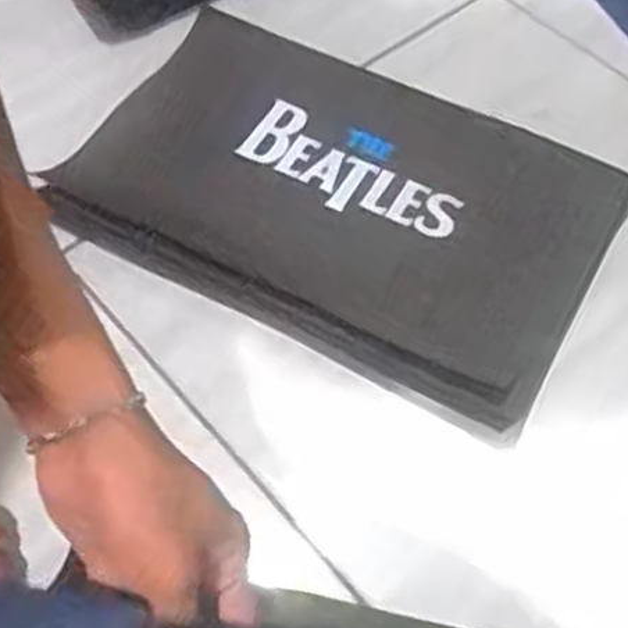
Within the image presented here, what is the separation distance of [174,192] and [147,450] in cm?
25.6

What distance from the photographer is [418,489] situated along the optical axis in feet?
1.731

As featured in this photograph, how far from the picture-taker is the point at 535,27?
75.5 cm

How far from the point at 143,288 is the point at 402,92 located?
0.760 feet

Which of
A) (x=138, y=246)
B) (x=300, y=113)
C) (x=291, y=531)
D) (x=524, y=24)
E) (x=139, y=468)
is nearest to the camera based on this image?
(x=139, y=468)

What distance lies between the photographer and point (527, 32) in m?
0.760

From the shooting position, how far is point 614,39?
2.355 feet

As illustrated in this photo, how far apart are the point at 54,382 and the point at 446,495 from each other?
0.222 metres

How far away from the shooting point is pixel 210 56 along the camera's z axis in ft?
2.320

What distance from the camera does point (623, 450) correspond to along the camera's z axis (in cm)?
54.3

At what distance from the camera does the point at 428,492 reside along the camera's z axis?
52.6cm

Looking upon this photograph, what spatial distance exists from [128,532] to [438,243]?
0.934 ft

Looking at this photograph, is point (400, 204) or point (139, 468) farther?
point (400, 204)

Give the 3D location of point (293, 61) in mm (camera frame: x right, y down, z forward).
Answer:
(-15, -186, 702)

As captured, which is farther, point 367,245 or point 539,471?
point 367,245

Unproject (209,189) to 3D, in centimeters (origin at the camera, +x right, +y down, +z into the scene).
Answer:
(-6.9, -8.2, 63.4)

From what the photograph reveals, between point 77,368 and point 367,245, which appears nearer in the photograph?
point 77,368

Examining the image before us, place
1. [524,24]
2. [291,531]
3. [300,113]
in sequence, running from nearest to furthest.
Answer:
1. [291,531]
2. [300,113]
3. [524,24]

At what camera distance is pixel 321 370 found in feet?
1.862

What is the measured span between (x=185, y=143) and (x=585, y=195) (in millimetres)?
270

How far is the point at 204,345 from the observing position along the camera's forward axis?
0.577 meters

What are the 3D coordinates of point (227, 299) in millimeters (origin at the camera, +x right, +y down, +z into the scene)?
(-53, -9, 592)

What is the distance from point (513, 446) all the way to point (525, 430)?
0.014 m
